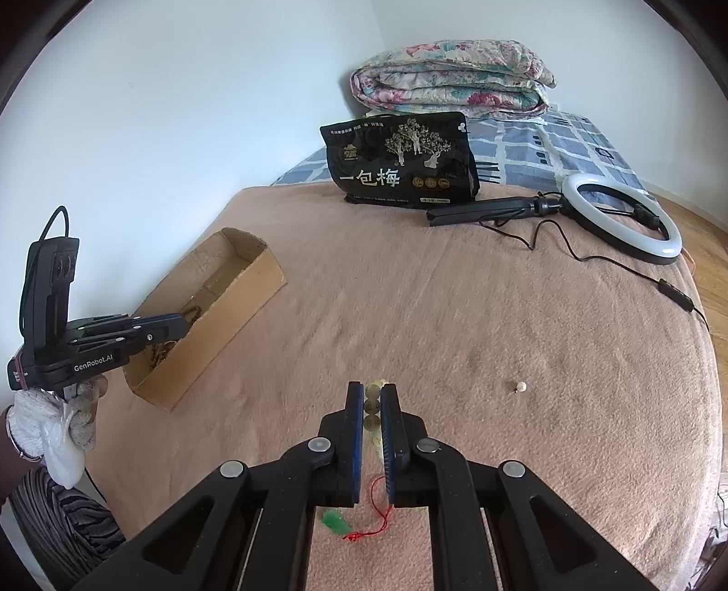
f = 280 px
1. need distance the surface at (x=341, y=305) to the surface at (x=142, y=264)
Give it in centimeters.
48.9 centimeters
2. Which is at less depth: the surface at (x=312, y=388) or the surface at (x=337, y=99)?
the surface at (x=312, y=388)
3. which of the surface at (x=477, y=138) and the surface at (x=204, y=383) does the camera see from farther away
the surface at (x=477, y=138)
4. How far is the surface at (x=129, y=303) located from the surface at (x=477, y=138) (centimeters)?
95.7 centimeters
5. Which is at less depth: the surface at (x=341, y=305) or the surface at (x=129, y=303)?
the surface at (x=341, y=305)
6. camera to the surface at (x=142, y=264) distance pls
Give it in centimeters.
47.3 centimeters
7. What is the true 3D distance from the surface at (x=204, y=383) to the surface at (x=312, y=388) (centimeters)?
15.2 centimeters
